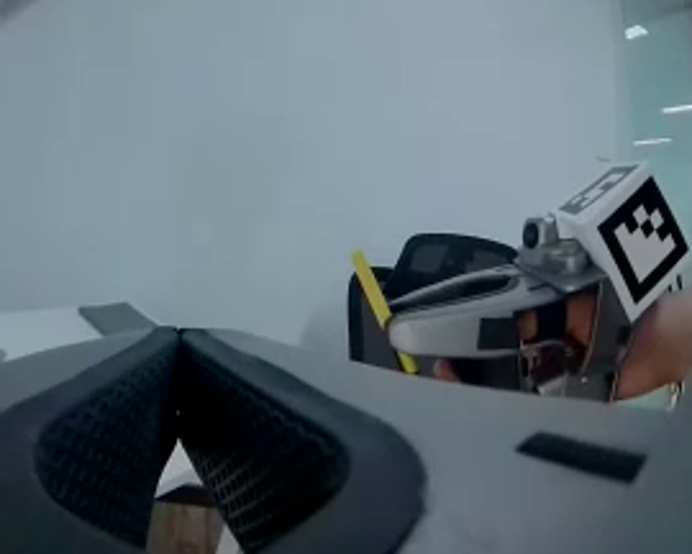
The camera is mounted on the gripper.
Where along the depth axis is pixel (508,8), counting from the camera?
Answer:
1289 millimeters
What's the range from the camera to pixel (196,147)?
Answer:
1018 millimeters
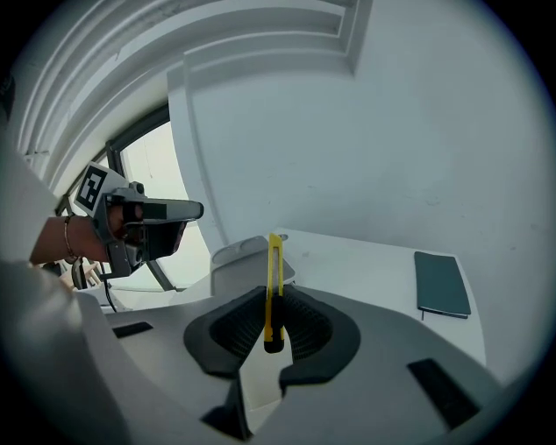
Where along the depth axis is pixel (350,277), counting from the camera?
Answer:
336 millimeters
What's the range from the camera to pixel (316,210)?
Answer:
738 millimeters
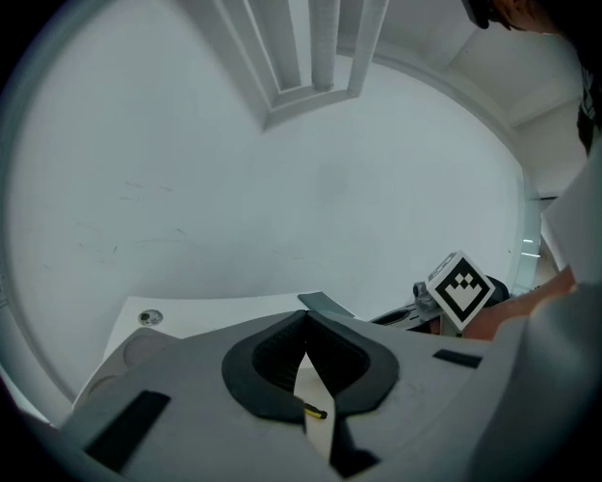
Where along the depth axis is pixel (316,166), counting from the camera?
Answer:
757 millimeters
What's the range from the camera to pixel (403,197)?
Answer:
710 millimeters
